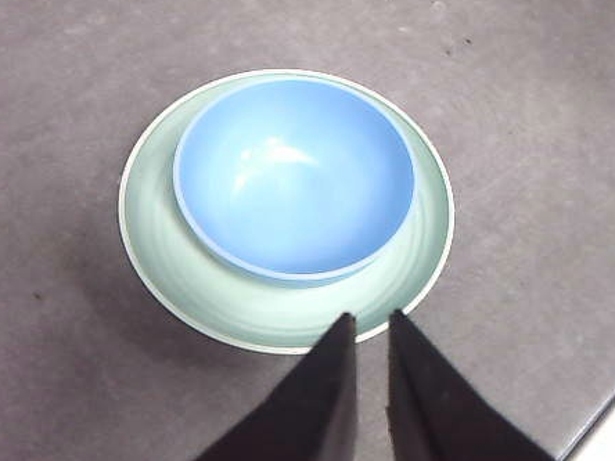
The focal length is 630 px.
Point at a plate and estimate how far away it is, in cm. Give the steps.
Pixel: (425, 248)
Edge pixels: (118, 212), (453, 212)
Size in pixels = 453 - 118 = 335 px
True size ≈ 19.8 cm
Distance = focal length · true size / size in pixels = 630 · 19.8 / 335 = 37.2 cm
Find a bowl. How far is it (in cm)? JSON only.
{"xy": [295, 177], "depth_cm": 40.7}
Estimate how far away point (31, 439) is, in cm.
30.9
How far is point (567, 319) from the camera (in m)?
0.396
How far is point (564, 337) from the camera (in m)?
0.389
